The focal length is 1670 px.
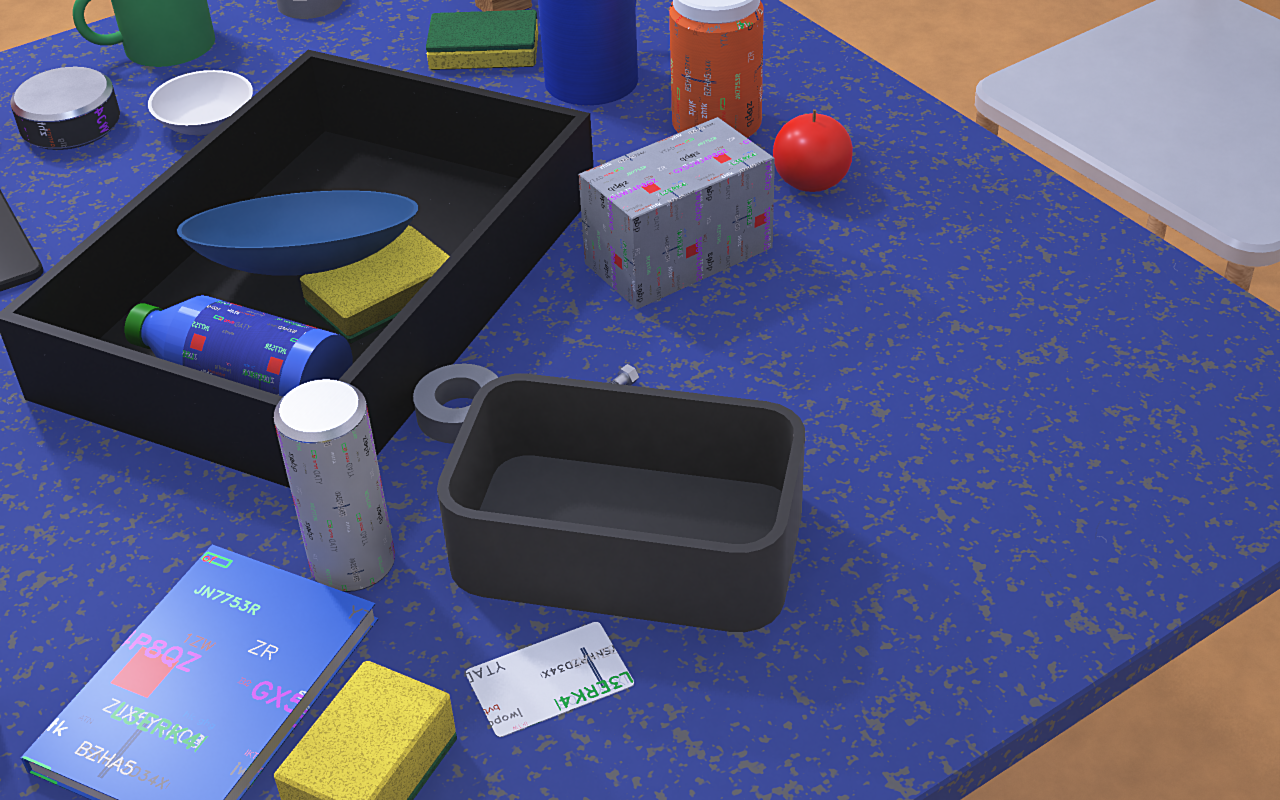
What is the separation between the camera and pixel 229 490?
110.2cm

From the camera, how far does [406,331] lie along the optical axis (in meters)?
1.114

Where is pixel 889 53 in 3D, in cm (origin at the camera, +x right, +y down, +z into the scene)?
(44.1, -61.2, 296.0)

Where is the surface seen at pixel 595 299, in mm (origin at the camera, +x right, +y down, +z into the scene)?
(-33, -74, 1240)

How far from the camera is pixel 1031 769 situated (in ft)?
5.979

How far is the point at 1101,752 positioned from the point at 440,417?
1.030 m

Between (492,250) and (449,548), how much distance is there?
27.1cm

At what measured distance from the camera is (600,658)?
3.230 ft

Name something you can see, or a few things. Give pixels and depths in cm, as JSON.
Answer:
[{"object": "bottle", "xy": [239, 344], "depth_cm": 111.6}]

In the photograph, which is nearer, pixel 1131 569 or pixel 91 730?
pixel 91 730

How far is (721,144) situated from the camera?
124.0 cm

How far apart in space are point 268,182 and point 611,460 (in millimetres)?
444

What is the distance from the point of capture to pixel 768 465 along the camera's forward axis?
107.2cm

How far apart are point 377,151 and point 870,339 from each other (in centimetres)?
46.2

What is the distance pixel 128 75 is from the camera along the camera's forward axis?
1506 millimetres

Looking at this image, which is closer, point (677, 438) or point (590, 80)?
point (677, 438)

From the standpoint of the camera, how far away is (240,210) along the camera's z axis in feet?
4.177

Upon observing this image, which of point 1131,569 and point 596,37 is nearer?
point 1131,569
